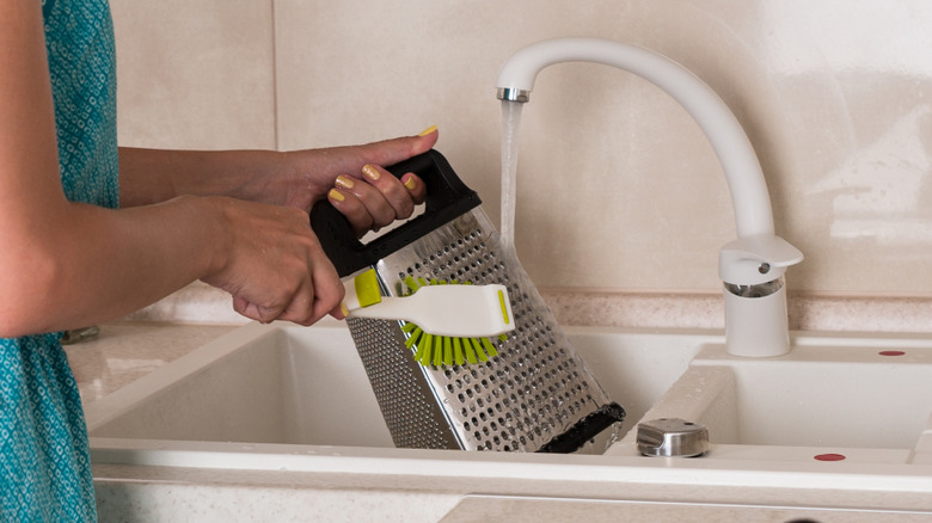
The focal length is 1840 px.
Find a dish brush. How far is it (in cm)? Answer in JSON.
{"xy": [437, 317], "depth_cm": 135.2}
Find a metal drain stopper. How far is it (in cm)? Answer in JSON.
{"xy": [672, 438], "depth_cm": 123.9}
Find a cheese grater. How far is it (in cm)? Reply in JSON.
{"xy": [478, 392], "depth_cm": 138.9}
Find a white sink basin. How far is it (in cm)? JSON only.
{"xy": [330, 386], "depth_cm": 164.3}
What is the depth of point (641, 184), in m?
1.62
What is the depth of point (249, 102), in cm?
169.9
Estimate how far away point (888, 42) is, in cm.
155.3
